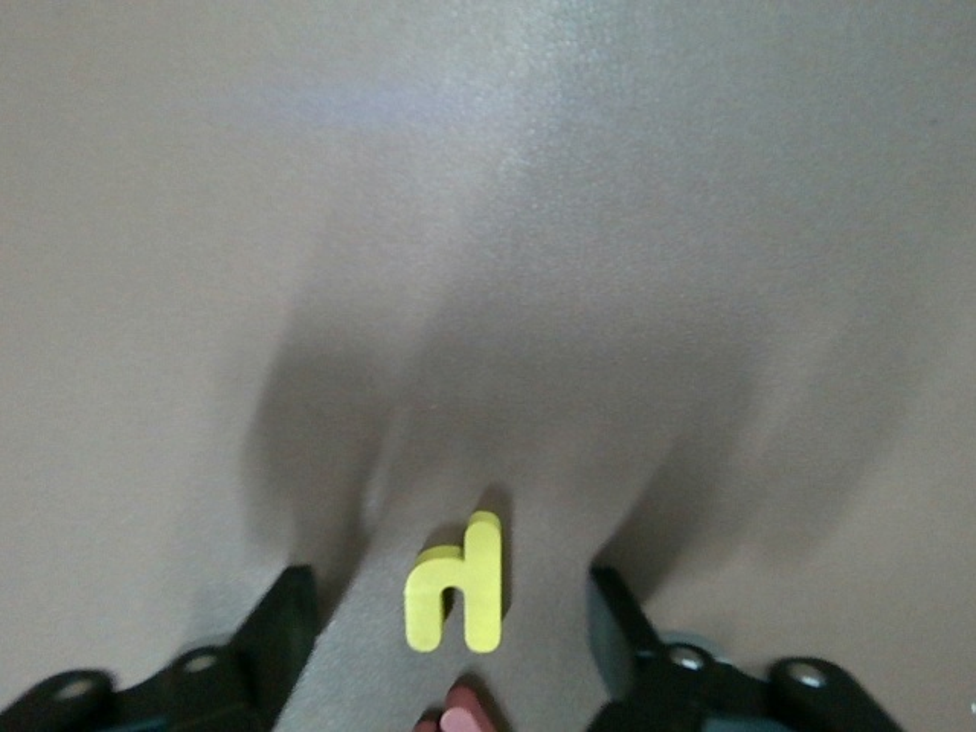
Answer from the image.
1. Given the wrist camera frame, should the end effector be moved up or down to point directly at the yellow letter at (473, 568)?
up
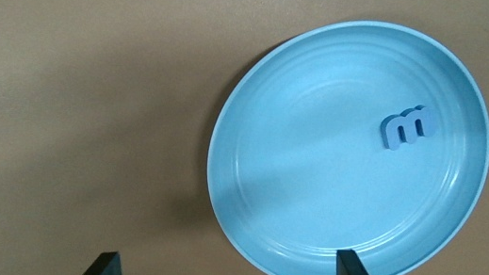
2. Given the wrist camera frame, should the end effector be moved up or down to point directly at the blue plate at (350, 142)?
up
